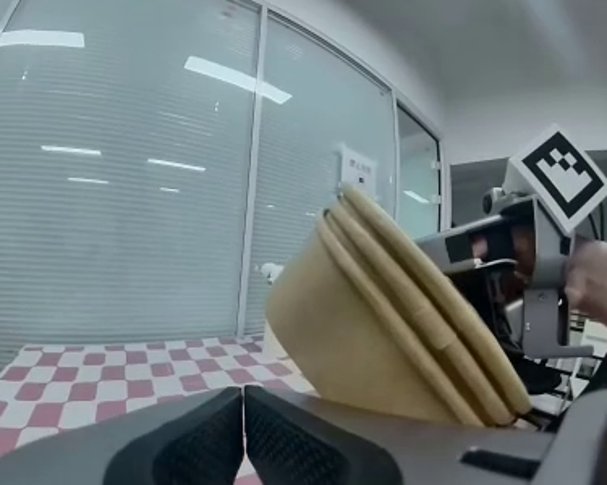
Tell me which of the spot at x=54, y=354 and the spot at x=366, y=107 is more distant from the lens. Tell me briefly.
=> Farther: the spot at x=366, y=107
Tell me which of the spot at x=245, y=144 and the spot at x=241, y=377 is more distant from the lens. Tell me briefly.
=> Farther: the spot at x=245, y=144
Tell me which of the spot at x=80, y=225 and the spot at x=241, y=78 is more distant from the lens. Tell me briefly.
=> Farther: the spot at x=241, y=78
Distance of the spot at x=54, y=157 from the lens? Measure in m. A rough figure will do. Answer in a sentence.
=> That's 0.50 m.
